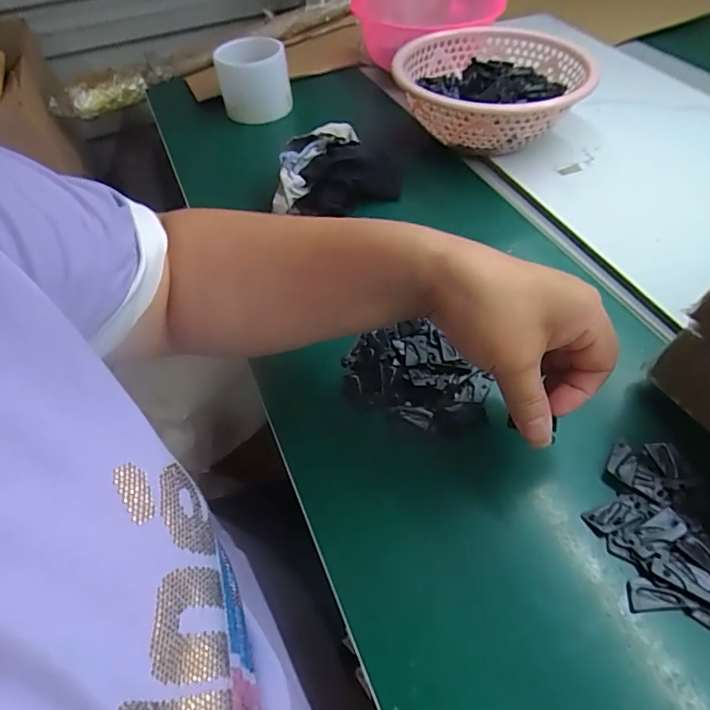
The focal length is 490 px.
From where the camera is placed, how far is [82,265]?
0.245 metres

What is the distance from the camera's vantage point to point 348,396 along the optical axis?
36.3cm

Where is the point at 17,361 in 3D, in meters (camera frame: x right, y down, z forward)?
(-0.127, 0.002, 0.184)

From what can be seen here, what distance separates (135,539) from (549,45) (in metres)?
0.607

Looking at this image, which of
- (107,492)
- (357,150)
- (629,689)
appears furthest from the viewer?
(357,150)

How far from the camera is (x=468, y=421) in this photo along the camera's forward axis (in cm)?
34.0

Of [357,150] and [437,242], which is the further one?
[357,150]

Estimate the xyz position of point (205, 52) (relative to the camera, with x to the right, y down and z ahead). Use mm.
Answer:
(-220, -444, 718)

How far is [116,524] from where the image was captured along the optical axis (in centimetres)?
18.8

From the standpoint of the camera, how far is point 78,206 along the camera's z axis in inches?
9.95

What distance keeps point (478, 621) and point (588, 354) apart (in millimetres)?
161

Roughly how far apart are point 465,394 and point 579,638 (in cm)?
16.0

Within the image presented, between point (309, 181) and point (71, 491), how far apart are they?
0.362 metres

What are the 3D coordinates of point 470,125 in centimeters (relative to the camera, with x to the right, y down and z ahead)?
(11.1, -22.0, 47.1)

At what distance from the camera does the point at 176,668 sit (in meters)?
0.188

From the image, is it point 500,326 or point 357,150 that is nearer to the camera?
point 500,326

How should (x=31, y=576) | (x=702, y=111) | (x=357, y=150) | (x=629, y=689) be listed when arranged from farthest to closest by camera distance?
(x=702, y=111) > (x=357, y=150) > (x=629, y=689) > (x=31, y=576)

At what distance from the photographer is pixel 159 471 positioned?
21.5cm

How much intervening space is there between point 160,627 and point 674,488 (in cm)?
29.4

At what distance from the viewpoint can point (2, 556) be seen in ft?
0.501

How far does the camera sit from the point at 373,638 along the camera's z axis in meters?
0.271

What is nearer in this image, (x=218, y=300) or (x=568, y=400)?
(x=568, y=400)

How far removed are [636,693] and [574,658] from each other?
0.098 feet
